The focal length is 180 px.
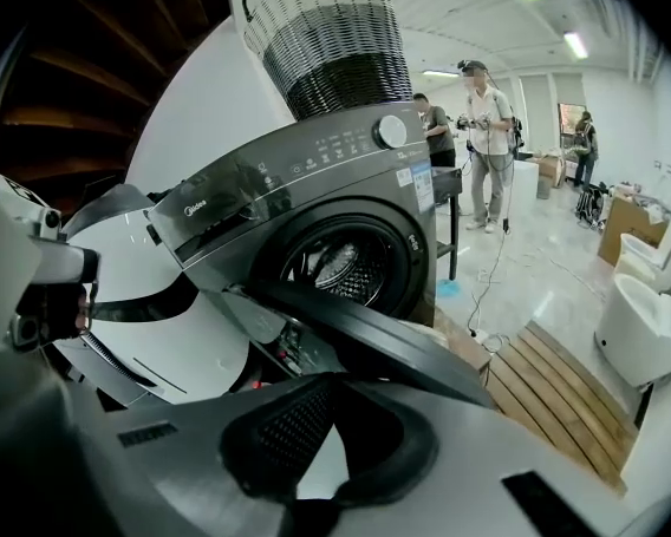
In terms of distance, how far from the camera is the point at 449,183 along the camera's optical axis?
81.1 centimetres

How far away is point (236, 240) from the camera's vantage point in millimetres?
304

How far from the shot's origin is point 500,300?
990mm

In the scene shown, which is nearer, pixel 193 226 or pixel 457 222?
pixel 193 226

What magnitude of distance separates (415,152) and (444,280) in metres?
1.238

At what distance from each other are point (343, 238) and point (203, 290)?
32.6 centimetres

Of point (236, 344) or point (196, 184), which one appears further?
point (236, 344)

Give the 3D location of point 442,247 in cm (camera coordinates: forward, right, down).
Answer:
(108.4, 71.2, -15.0)

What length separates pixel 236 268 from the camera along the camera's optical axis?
325 mm

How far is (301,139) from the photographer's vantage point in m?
0.265

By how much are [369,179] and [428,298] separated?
1.460 feet

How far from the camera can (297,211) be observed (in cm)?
31.3

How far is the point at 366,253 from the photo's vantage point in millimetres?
471

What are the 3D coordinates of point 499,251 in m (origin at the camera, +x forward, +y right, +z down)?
(1.318, 1.525, -0.181)

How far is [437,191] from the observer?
80.7 centimetres

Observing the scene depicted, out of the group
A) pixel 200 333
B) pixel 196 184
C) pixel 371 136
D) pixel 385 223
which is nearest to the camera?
pixel 196 184

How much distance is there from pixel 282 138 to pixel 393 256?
1.196ft

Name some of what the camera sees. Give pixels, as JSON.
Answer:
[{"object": "woven basket", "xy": [331, 41]}]
